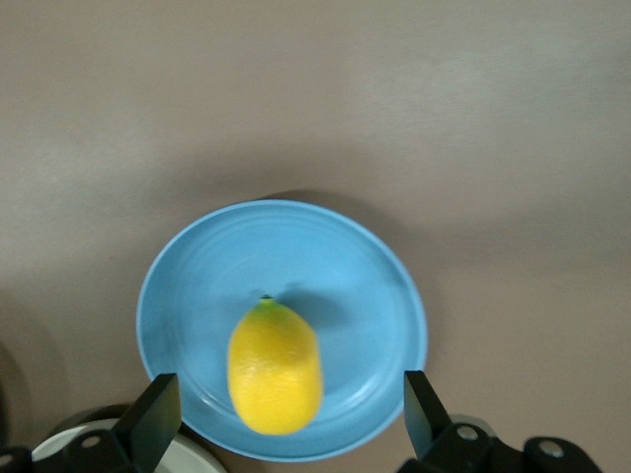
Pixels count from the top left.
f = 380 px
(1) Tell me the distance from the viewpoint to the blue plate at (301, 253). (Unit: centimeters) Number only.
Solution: 26.3
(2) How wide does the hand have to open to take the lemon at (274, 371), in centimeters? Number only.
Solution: 5.7
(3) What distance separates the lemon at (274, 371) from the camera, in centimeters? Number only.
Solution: 22.1
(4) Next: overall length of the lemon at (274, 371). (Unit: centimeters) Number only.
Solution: 8.1
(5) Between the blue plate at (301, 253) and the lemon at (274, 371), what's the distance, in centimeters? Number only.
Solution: 8.0
